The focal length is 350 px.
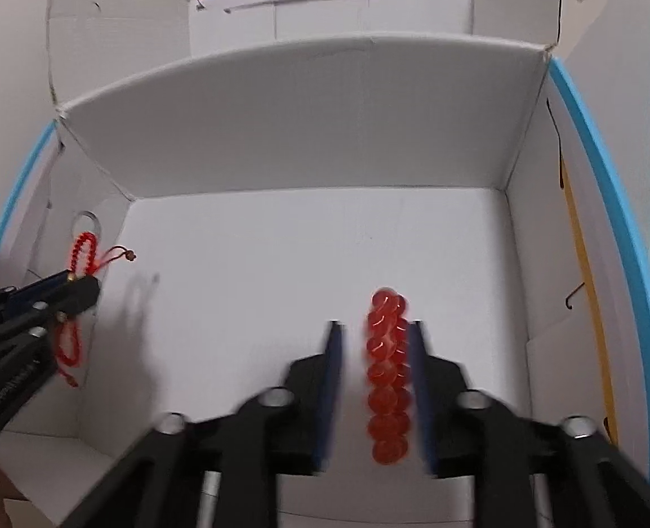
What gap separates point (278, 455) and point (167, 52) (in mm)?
419

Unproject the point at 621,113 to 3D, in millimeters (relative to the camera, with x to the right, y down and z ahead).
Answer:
(322, -168, 252)

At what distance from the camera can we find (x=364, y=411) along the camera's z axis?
0.599 feet

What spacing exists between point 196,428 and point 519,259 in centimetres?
20.6

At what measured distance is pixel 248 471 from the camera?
0.056 metres

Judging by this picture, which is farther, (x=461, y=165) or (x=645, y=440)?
(x=461, y=165)

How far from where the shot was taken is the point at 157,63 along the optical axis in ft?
1.010

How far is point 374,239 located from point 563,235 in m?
0.123

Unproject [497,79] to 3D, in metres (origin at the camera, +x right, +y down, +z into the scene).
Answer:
(0.088, -0.098, 0.148)

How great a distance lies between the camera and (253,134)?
21.3cm

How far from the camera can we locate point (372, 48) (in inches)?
5.81

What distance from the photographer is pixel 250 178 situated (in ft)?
0.835

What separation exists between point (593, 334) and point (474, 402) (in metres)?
0.075

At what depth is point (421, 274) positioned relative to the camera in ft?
0.696

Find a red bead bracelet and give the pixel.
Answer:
(386, 388)

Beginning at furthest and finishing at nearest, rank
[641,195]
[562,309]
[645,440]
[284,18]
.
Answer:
[284,18] → [641,195] → [562,309] → [645,440]

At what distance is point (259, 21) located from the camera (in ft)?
1.093

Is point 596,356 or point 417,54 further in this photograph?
point 417,54
